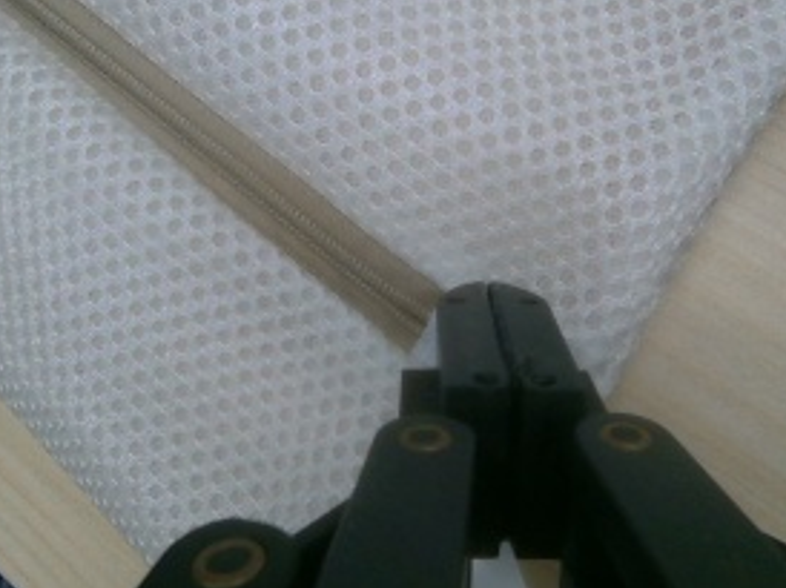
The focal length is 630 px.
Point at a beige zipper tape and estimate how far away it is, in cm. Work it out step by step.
Position in the image: (391, 291)
Opposite edges: (173, 153), (210, 109)
Apparent size = √((210 - 173)² + (153 - 109)²) = 57 px
Real size ≈ 1.1 cm
Distance from the camera = focal length · real size / apparent size = 630 · 1.1 / 57 = 12.2 cm
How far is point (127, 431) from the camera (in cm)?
12.0
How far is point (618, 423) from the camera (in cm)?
6.3
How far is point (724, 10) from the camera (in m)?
0.106
